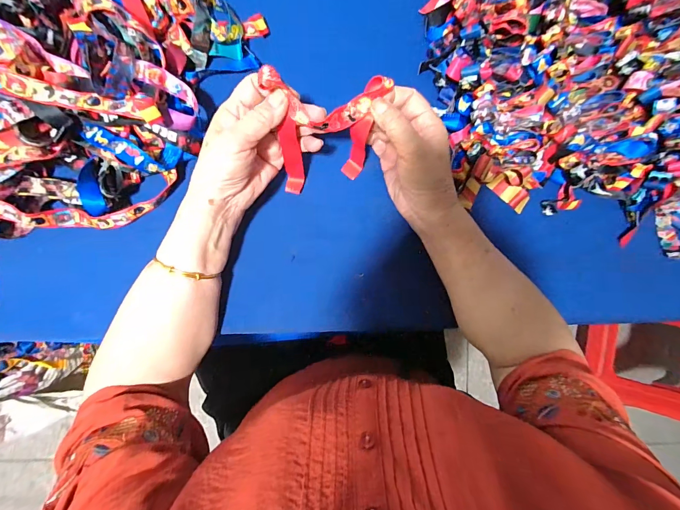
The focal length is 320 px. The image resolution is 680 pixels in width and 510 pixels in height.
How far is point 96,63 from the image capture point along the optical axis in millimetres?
327

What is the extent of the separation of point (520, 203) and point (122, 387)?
0.496 m

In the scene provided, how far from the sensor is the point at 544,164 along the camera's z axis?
1.373 ft

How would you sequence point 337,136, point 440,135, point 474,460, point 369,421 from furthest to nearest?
point 337,136 > point 440,135 > point 369,421 > point 474,460

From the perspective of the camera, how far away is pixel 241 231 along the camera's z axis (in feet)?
1.246

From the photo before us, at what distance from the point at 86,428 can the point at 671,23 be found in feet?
2.645

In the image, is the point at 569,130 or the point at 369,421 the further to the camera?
the point at 569,130

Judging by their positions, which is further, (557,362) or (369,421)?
(557,362)

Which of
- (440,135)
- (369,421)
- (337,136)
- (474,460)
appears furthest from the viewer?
(337,136)

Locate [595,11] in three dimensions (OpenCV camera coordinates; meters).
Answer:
(0.327, -0.311, 0.412)

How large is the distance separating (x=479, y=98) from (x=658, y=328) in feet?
4.522

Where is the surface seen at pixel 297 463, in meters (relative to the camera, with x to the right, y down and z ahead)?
(-0.033, 0.160, 0.247)

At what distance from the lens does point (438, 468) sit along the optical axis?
0.237 meters

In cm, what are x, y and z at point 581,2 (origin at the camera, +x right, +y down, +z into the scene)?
(31.3, -32.8, 41.9)

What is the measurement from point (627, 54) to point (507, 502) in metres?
0.530

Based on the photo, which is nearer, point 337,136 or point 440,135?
point 440,135

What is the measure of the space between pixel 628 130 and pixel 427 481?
1.546 ft

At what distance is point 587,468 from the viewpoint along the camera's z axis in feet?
0.718

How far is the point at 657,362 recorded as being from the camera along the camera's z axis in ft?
4.036

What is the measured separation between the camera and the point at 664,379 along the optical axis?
1.224 meters

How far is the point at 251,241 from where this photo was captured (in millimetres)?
387

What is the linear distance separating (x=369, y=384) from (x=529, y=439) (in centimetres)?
14.0

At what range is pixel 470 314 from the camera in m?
0.372
